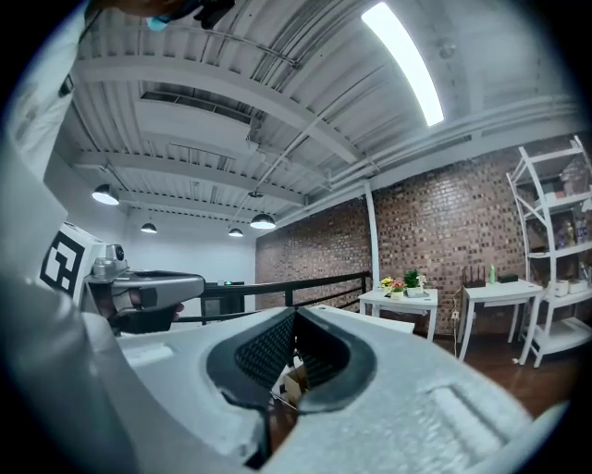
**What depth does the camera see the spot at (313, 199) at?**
about 3.672 m

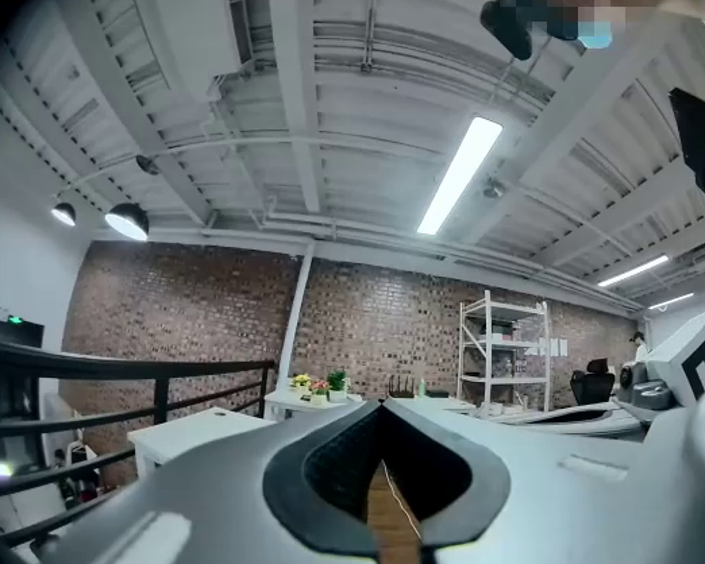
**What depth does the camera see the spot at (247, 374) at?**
about 2.232 m

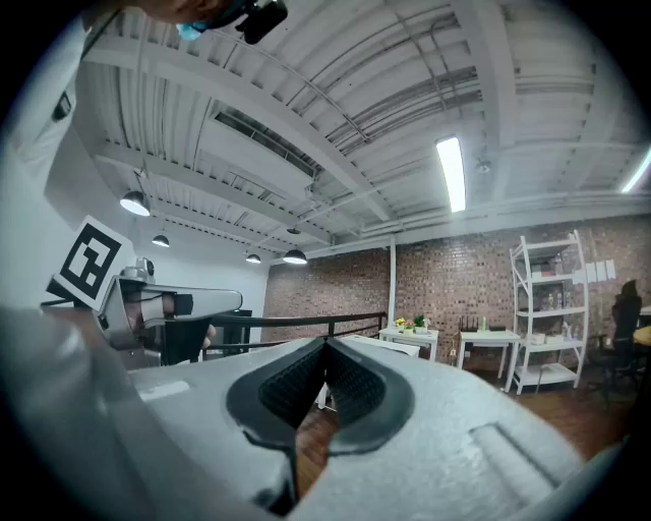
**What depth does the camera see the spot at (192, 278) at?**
about 4.411 m

